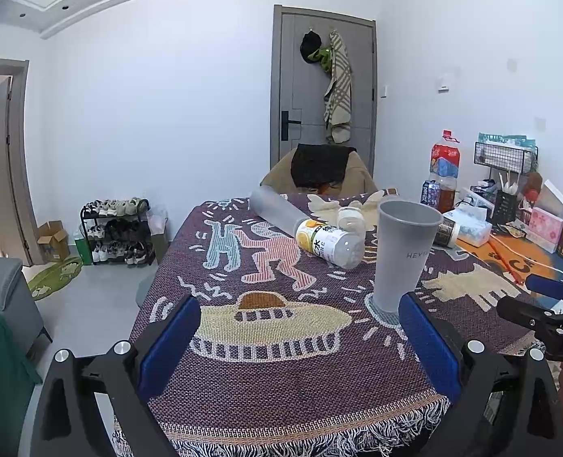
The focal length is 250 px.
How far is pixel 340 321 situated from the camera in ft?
1.032

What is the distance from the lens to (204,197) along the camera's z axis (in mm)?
1943

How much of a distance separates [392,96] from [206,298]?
191.3 centimetres

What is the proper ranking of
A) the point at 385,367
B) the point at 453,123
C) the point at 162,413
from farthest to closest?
1. the point at 453,123
2. the point at 385,367
3. the point at 162,413

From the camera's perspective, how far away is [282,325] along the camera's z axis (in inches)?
12.23

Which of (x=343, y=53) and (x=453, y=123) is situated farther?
(x=343, y=53)

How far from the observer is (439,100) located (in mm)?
1095

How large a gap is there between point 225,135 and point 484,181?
5.607ft

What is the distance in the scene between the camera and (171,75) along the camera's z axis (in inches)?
60.13

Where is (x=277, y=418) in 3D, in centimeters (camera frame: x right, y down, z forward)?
(-0.8, 18.1, 18.7)

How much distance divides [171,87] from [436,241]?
6.448 feet

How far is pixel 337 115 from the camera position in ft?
5.563

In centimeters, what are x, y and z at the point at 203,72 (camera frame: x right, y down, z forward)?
(-62.0, -118.4, 156.7)

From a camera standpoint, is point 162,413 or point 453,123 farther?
point 453,123

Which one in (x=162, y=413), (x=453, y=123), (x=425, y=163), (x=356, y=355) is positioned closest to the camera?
(x=162, y=413)

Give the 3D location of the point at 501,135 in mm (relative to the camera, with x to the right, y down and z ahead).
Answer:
(906, -388, 676)

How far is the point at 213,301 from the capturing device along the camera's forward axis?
35.4 cm

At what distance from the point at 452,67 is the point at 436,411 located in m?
1.524

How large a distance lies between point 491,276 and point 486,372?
0.474 m

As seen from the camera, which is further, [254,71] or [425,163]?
[254,71]

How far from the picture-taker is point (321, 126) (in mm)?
1861

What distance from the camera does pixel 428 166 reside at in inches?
52.04

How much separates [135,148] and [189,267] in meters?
1.775
